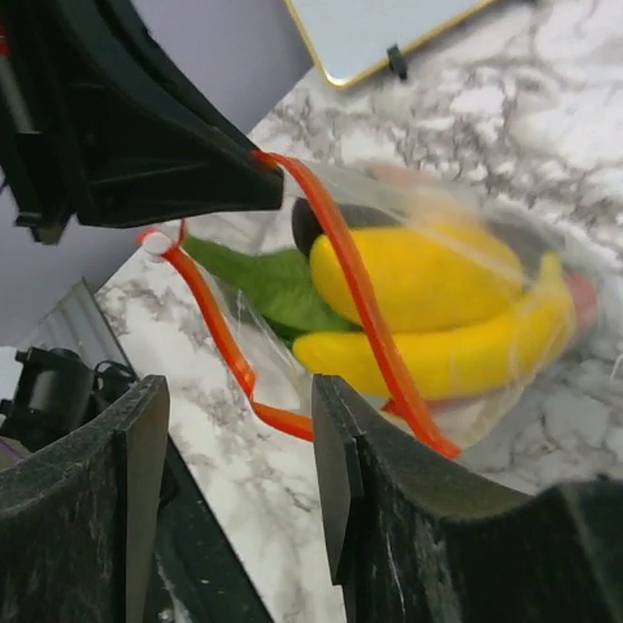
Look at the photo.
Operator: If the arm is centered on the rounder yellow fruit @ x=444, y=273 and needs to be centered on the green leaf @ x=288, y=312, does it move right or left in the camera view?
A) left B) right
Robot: A
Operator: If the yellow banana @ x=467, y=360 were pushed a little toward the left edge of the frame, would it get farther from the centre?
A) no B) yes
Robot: A
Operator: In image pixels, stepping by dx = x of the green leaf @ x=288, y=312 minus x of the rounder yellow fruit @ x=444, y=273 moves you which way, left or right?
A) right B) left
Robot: B
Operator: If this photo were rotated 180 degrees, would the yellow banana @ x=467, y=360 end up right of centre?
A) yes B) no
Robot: B
